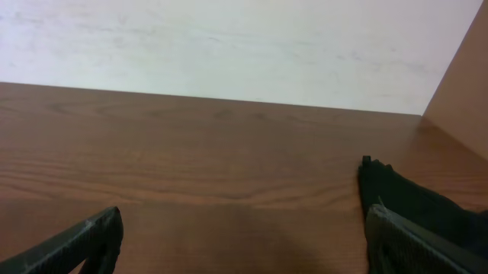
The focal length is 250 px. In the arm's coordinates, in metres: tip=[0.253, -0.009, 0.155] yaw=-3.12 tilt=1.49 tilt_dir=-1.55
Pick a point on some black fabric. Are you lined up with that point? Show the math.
Black fabric: pixel (460, 224)
Where the gripper would land, going straight down: below the picture
Gap right in the picture: about 0.309 m
Gap up in the picture: about 0.167 m
Picture right, in the arm's axes = (cos(yaw), sin(yaw)) = (cos(-3.12), sin(-3.12)) = (-1.000, -0.022)
Picture up, in the arm's axes = (-sin(yaw), cos(yaw)) = (0.022, -1.000)
Move = gap right * picture right + gap up * picture up = 0.309 * (-1.000, -0.022) + 0.167 * (0.022, -1.000) = (-0.305, -0.174) m
Goal = tip + move = (0.253, -0.009) + (-0.305, -0.174) = (-0.052, -0.183) m
Distance to move = sqrt((-0.305)^2 + (-0.174)^2) = 0.351 m
Lined up (within 0.02 m)? 0.351 >= 0.02, so no
